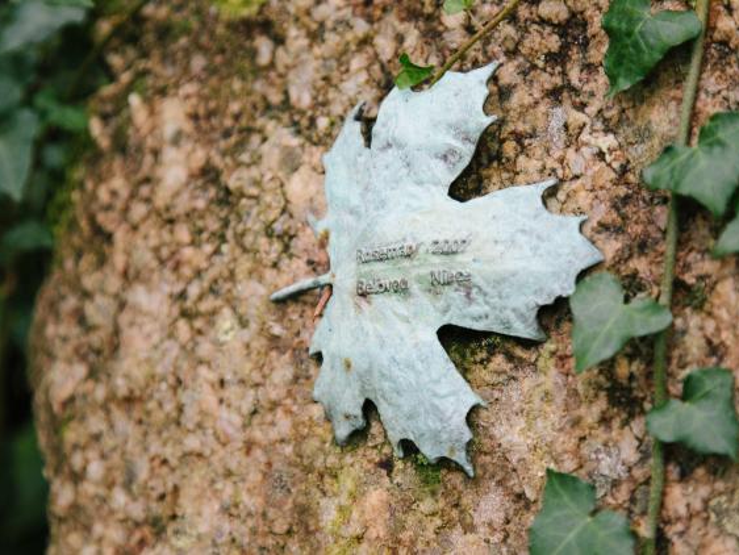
(1) how far the dark green ivy leaf at pixel (706, 162) from the maple leaf shape at pixel (426, 265)
(Unit: cm) Just the number.
Solution: 10.8
(2) At what distance from the camera does the dark green ivy leaf at pixel (706, 162) appear? (Unit: cm) Just the number.
Solution: 40.1
